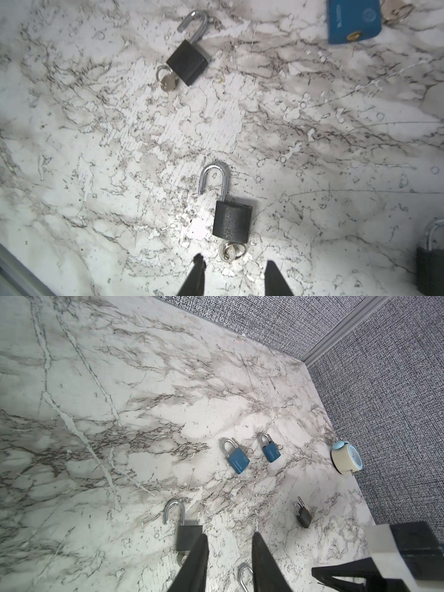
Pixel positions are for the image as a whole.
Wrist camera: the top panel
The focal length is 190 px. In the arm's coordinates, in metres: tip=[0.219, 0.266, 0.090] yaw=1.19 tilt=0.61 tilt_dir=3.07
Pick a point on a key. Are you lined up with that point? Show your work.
Key: pixel (229, 253)
Spot straight below the gripper: (251, 237)
Offset right in the picture: about -0.019 m
Offset up in the picture: about -0.013 m
Picture right, in the arm's axes = (cos(yaw), sin(yaw)) = (cos(1.19), sin(1.19)) = (0.372, 0.928)
Picture up, in the arm's axes = (-sin(yaw), cos(yaw)) = (-0.928, 0.372)
Move = offset right * picture right + offset up * picture up = -0.019 * (0.372, 0.928) + (-0.013) * (-0.928, 0.372) = (0.005, -0.022) m
Goal = tip + move = (0.219, 0.266) + (0.005, -0.022) = (0.224, 0.244) m
Distance to move = sqrt(0.005^2 + (-0.022)^2) = 0.023 m
Lined up (within 0.02 m)? 0.023 >= 0.02, so no
